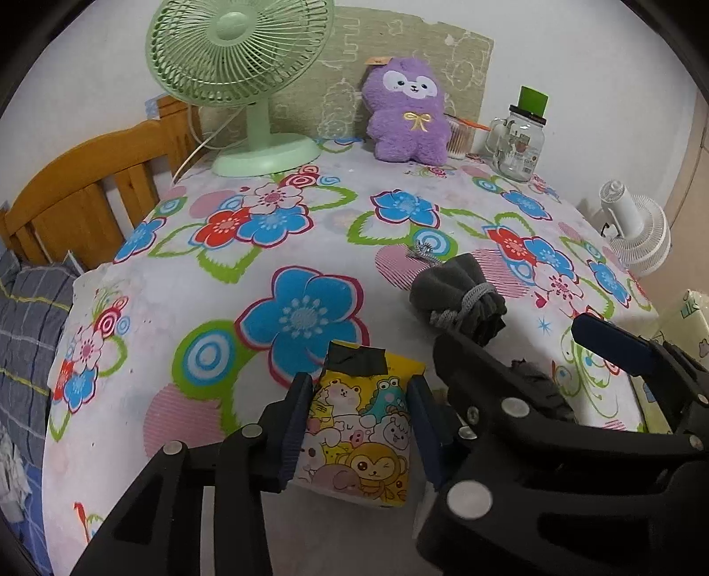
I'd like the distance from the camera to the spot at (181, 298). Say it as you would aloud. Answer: Eighteen centimetres
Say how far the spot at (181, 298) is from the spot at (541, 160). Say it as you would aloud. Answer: Seventy-seven centimetres
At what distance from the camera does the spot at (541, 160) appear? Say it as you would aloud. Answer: Fifty centimetres
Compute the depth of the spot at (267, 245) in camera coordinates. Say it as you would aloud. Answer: Twenty-two centimetres
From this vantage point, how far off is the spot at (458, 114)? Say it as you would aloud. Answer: Forty-three centimetres
